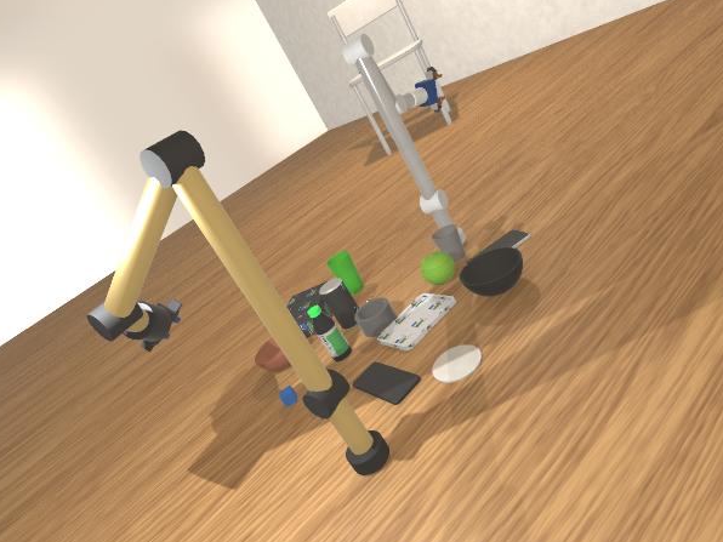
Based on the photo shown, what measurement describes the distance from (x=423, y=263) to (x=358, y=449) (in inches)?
20.89

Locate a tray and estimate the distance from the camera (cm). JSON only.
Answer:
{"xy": [416, 320], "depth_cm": 112.3}

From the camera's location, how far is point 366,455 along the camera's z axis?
2.572ft

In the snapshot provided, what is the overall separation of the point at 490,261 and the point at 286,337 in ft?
1.918

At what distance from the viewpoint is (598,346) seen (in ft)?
2.566

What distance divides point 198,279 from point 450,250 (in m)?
1.776

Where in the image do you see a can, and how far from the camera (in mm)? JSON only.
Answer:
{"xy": [340, 302], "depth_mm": 1226}

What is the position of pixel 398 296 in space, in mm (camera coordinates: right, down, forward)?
(96, 66, 1279)

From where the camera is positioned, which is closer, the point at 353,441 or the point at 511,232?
the point at 353,441

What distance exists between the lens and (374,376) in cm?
101.0

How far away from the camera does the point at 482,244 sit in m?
1.290

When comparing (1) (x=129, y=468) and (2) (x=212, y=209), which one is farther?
(1) (x=129, y=468)

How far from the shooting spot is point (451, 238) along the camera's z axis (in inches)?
49.05

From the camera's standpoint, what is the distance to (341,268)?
1.391 meters

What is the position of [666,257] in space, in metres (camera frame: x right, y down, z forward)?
(0.541, -0.024, 0.879)

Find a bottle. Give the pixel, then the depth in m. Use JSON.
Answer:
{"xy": [329, 334], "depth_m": 1.120}

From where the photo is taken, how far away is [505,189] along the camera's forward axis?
1.527 meters

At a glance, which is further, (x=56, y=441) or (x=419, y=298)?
(x=56, y=441)

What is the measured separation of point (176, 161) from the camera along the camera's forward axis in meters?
0.585

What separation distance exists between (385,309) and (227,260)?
56.3 cm

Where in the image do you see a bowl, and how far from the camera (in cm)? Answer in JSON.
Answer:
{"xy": [491, 271], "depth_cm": 111.2}
